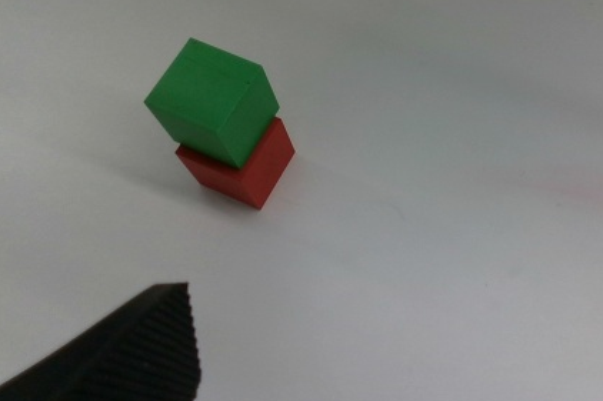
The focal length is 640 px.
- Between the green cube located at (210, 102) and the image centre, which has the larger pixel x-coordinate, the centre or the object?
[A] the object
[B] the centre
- B
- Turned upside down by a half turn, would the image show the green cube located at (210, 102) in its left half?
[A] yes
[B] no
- B
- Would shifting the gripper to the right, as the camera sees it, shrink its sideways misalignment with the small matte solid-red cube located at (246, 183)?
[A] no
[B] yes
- A
